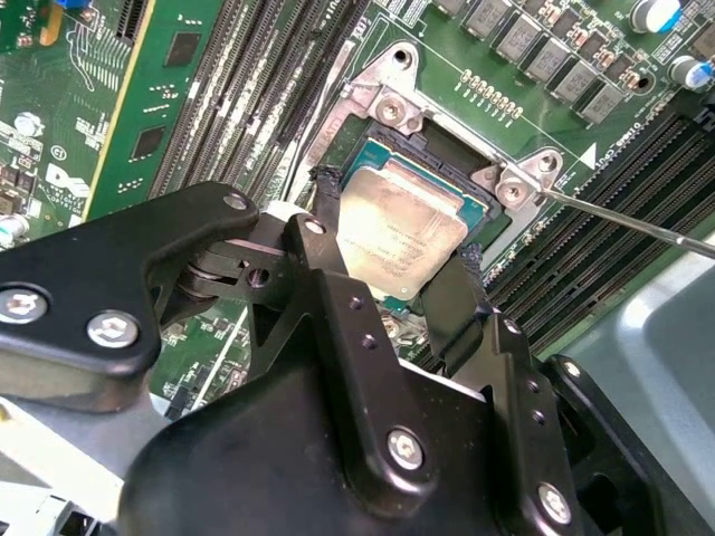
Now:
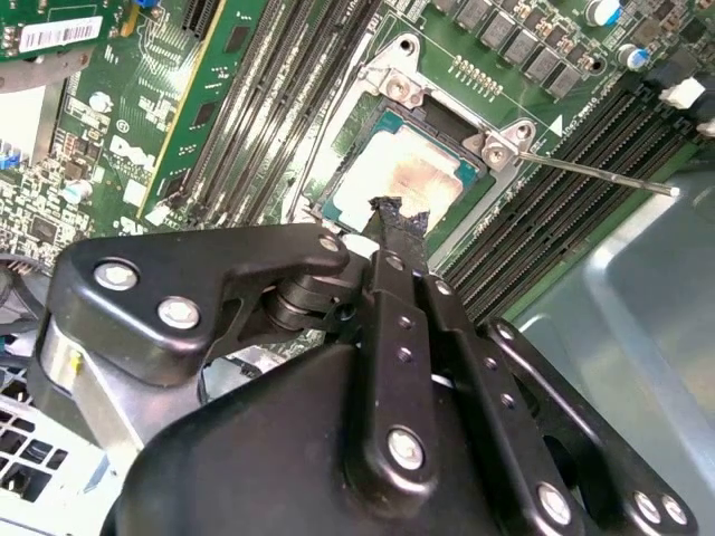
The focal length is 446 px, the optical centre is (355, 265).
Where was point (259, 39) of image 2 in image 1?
[217, 49]
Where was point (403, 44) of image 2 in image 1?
[398, 55]
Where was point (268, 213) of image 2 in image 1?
hidden
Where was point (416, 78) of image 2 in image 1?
[414, 98]
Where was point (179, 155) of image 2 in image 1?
[118, 193]
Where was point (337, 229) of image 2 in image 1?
hidden
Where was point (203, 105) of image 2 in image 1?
[145, 132]
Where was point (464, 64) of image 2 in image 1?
[474, 80]
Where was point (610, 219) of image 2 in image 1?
[650, 267]
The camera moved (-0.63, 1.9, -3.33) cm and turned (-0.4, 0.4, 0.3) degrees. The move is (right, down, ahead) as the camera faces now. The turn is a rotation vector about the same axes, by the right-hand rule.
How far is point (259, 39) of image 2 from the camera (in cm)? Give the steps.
Same point in image 1: (217, 49)
Lens distortion: small
With the camera's turn undone = (217, 49) rotated by (0.4, -0.4, -0.3) degrees = (212, 45)
Disparity in x = 212 - 259 = -47 px
Pixels from centre = 212 - 355 = -143 px
Depth = (focal length * move right - pixels from centre * move ahead) / disparity = (446 * (-0.63) - (-143) * (-3.33)) / (-47) = (-280.98 - 476.19) / (-47) = -757.17 / (-47) = 16.1 cm
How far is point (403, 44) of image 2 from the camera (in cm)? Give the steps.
Same point in image 1: (398, 55)
Lens distortion: small
With the camera's turn undone = (398, 55) rotated by (0.4, -0.4, -0.3) degrees = (394, 51)
Disparity in x = 394 - 403 = -9 px, too small to triangulate
Depth by eye: about 16.0 cm
